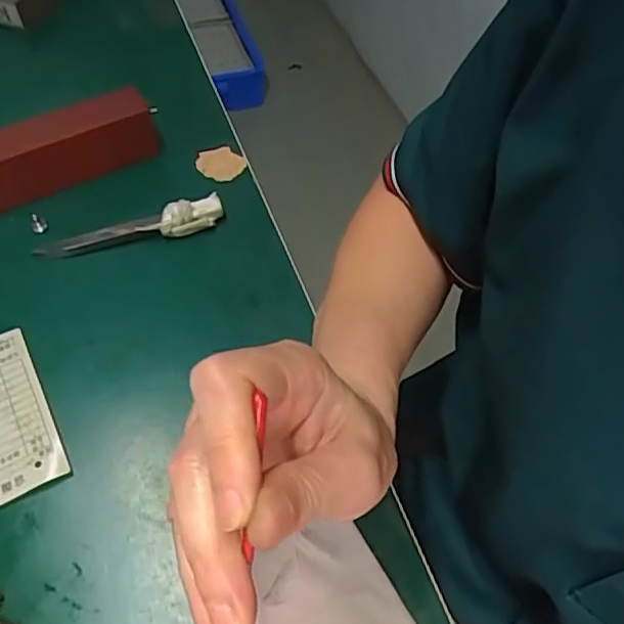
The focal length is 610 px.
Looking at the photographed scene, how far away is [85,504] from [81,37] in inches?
13.30

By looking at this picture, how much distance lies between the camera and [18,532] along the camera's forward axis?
0.275 m

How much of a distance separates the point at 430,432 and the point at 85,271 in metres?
0.245

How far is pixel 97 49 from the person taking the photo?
45.5 cm

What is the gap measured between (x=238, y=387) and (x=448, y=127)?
20.2 centimetres

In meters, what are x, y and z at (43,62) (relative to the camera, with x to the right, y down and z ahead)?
(-0.194, -0.180, 0.438)

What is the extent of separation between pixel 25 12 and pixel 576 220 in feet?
1.367

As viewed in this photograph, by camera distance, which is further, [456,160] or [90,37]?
[90,37]

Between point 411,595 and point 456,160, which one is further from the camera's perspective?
point 456,160

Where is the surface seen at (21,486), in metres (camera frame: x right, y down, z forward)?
(-0.134, 0.081, 0.281)

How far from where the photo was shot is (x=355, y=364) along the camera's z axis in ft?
0.866

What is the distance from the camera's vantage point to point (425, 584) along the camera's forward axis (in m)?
0.271

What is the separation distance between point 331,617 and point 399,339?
0.128 meters

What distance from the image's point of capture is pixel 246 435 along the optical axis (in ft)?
0.526

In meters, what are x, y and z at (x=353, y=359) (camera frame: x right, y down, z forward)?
(0.018, 0.021, 0.265)

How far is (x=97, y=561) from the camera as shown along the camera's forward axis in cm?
27.0

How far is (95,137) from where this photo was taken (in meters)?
0.362

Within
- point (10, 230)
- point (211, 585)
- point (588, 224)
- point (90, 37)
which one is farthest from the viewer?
point (90, 37)

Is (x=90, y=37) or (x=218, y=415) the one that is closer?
(x=218, y=415)

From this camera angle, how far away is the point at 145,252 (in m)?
0.357

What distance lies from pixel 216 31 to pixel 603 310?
1.683 metres

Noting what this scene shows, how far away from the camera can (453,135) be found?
30.1cm

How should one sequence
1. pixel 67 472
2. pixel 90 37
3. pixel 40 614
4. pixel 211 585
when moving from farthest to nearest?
pixel 90 37 > pixel 67 472 > pixel 40 614 > pixel 211 585
